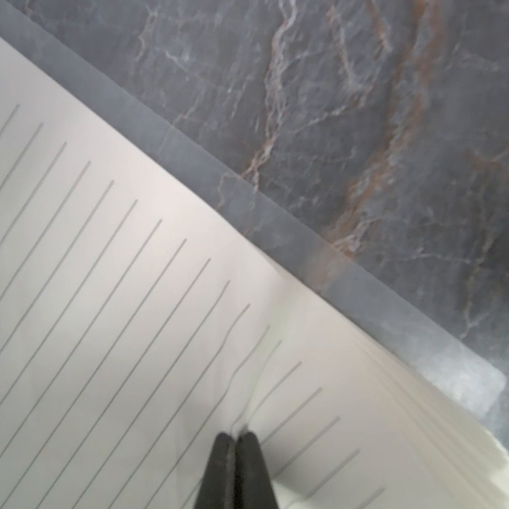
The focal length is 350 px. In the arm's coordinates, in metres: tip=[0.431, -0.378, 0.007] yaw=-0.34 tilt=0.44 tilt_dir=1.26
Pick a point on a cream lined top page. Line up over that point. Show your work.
Cream lined top page: pixel (12, 325)
Spot straight below the gripper: (237, 436)
Offset right in the picture: about -0.064 m
Offset up in the picture: about 0.030 m
Picture right, in the arm's axes = (cos(yaw), sin(yaw)) = (cos(-0.34), sin(-0.34)) = (0.943, -0.333)
Picture up, in the arm's axes = (-sin(yaw), cos(yaw)) = (0.333, 0.943)
Move = offset right * picture right + offset up * picture up = -0.064 * (0.943, -0.333) + 0.030 * (0.333, 0.943) = (-0.050, 0.050) m
Target = tip + move = (0.431, -0.378) + (-0.050, 0.050) = (0.381, -0.328) m
Length of the move = sqrt((-0.050)^2 + 0.050^2) = 0.071 m
Lined up to begin with (within 0.02 m)? 0.071 >= 0.02, so no
